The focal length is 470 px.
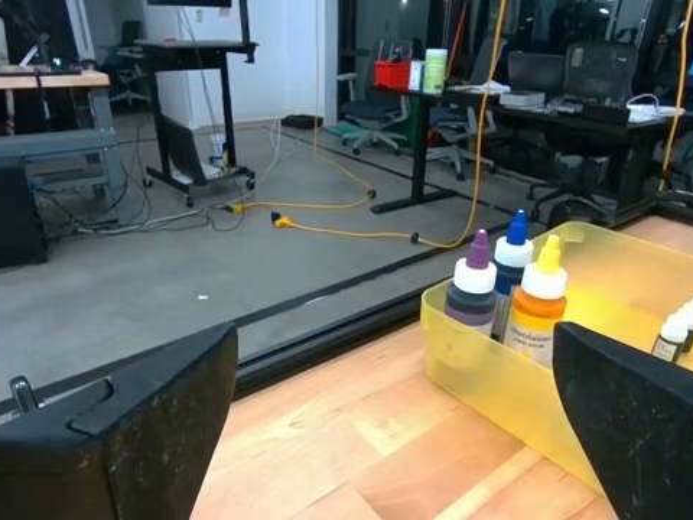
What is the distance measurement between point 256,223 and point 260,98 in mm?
2095

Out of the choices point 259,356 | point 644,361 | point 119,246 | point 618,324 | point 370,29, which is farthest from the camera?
point 370,29

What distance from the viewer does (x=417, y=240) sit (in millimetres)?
2582

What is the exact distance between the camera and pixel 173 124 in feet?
9.443

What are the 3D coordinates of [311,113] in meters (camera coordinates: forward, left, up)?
(4.564, 0.340, 1.424)

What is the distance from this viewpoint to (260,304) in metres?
2.019

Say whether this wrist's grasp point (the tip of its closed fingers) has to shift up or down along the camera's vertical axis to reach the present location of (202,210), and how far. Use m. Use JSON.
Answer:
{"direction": "up", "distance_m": 0.334}

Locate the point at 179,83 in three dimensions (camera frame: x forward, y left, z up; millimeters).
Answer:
(3378, 1196, 1270)

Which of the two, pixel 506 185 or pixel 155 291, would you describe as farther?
pixel 506 185

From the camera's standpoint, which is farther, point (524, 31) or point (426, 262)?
point (524, 31)

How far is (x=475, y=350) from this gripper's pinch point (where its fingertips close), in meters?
0.209

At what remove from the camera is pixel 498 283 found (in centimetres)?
34.3

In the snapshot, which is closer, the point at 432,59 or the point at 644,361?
the point at 644,361

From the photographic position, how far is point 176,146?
295.2cm

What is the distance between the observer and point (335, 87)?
173.95 inches

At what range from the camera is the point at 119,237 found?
8.554 feet

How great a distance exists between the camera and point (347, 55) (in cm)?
428.2

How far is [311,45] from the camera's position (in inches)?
169.12

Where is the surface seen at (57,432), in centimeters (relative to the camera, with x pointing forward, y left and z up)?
(5.8, 3.6, -2.2)

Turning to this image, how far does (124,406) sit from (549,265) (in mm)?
286

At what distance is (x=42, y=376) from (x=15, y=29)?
160.9 centimetres

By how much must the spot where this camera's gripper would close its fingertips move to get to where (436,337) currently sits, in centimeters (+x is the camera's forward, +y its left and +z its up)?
(21.7, -5.1, -3.4)

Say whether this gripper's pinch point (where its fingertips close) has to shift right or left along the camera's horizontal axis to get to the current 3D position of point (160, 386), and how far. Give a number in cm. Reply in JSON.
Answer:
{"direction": "left", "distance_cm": 4.1}

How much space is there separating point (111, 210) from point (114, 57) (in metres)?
1.533

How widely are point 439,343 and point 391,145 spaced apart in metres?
3.826

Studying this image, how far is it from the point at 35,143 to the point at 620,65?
3.232 metres

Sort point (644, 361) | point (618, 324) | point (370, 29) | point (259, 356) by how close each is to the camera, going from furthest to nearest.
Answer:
1. point (370, 29)
2. point (618, 324)
3. point (259, 356)
4. point (644, 361)
